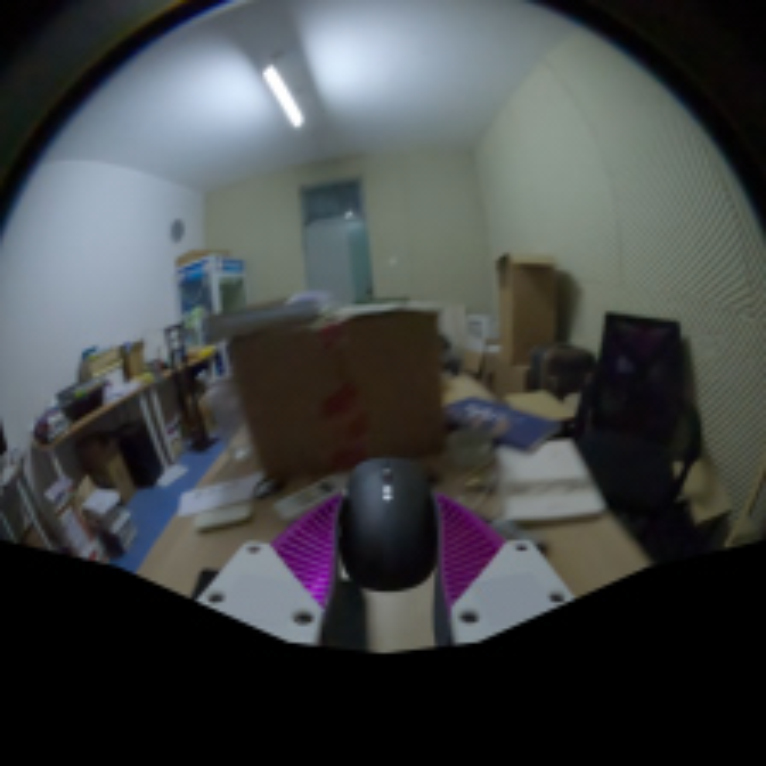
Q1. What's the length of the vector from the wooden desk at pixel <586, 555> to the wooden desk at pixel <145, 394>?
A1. 271.1 centimetres

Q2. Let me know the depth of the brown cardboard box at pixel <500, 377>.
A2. 233.1 centimetres

